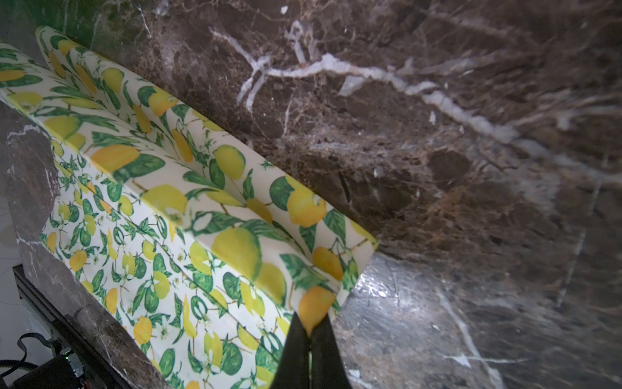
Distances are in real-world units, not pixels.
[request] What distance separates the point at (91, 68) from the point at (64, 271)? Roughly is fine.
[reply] 34 centimetres.
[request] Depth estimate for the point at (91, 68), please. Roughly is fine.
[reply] 18 centimetres.
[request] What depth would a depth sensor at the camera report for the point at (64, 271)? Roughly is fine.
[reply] 35 centimetres.
